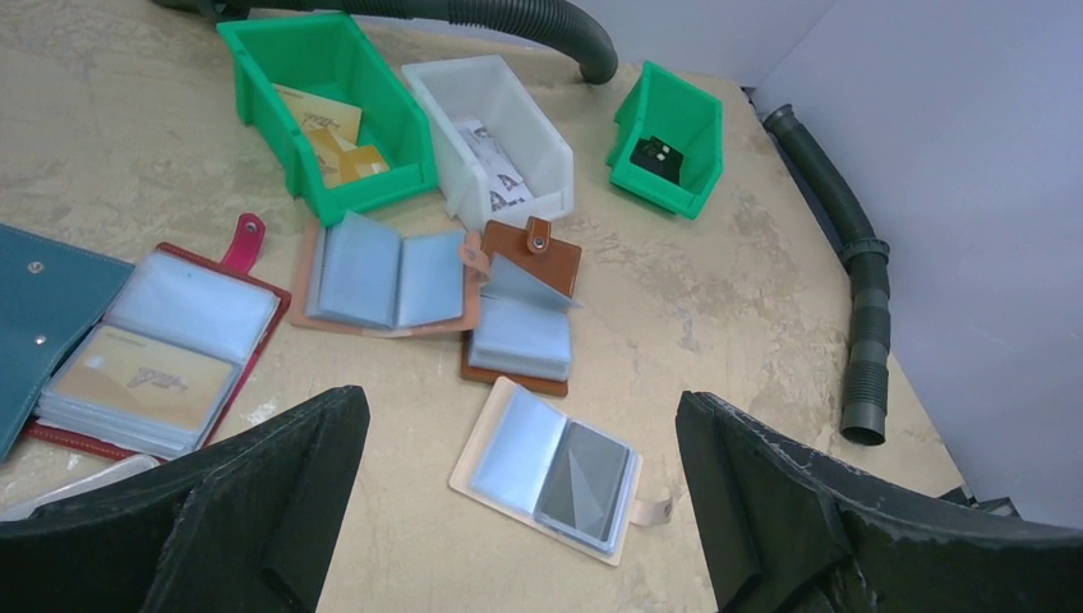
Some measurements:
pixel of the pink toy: Can't see any pink toy
